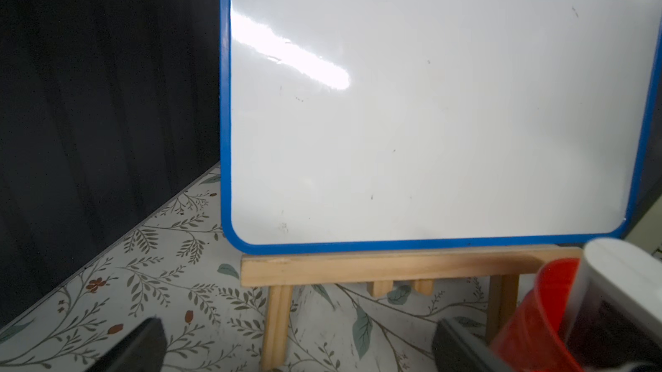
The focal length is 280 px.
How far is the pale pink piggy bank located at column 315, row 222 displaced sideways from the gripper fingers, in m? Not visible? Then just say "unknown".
unknown
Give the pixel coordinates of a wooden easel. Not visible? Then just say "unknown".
column 415, row 263
